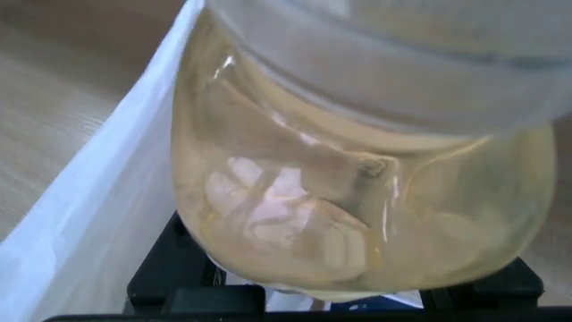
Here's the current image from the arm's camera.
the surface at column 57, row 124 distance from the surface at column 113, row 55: 5.4 inches
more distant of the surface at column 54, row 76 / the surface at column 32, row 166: the surface at column 54, row 76
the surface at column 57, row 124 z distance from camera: 15.2 inches
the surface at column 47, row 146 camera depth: 14.6 inches
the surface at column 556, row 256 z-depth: 9.7 inches
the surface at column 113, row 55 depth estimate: 17.7 inches
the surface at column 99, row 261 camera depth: 8.9 inches
